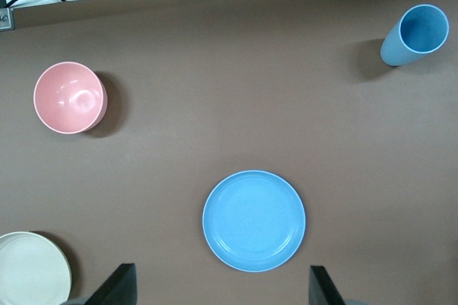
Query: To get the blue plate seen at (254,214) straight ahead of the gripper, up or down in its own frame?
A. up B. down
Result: B
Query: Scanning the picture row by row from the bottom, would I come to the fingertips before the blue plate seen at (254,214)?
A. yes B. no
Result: A
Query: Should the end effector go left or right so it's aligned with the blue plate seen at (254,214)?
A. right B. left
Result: A
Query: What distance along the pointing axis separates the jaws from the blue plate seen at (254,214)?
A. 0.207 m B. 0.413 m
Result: B
